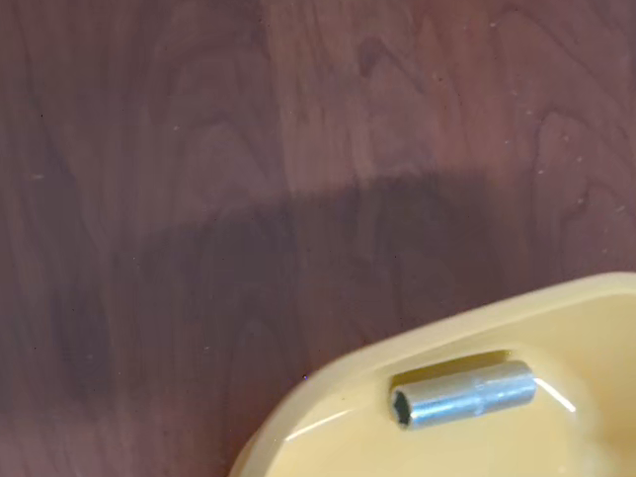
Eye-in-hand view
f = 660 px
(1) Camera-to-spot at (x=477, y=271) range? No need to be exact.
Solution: 0.25 m
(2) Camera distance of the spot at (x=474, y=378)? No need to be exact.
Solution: 0.22 m
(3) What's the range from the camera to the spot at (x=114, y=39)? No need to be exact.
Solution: 0.22 m
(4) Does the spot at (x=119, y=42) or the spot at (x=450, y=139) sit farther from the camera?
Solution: the spot at (x=450, y=139)
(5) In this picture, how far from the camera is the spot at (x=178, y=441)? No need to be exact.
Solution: 0.20 m
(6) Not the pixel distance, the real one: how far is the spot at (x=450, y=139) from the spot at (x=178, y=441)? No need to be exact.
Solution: 0.14 m
